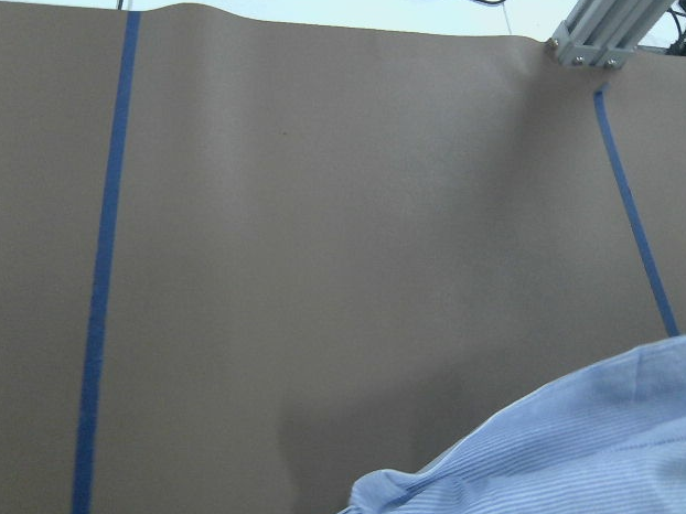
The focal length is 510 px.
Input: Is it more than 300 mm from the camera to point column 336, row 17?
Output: yes
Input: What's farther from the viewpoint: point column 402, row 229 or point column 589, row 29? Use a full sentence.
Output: Of the pair point column 402, row 229 and point column 589, row 29, the one farther out is point column 589, row 29.
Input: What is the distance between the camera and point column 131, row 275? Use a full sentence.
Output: Point column 131, row 275 lies at roughly 328 mm from the camera.
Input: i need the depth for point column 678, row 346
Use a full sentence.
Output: Point column 678, row 346 appears at a camera distance of 359 mm.
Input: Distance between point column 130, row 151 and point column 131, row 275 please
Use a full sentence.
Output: The distance from point column 130, row 151 to point column 131, row 275 is 96 mm.
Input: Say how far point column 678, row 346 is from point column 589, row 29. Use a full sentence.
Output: The distance separating point column 678, row 346 and point column 589, row 29 is roughly 267 mm.
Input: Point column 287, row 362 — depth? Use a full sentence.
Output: The z-distance from the camera to point column 287, row 362 is 321 mm.
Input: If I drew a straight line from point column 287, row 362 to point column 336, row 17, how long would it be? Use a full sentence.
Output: The estimated distance from point column 336, row 17 to point column 287, row 362 is 444 mm.
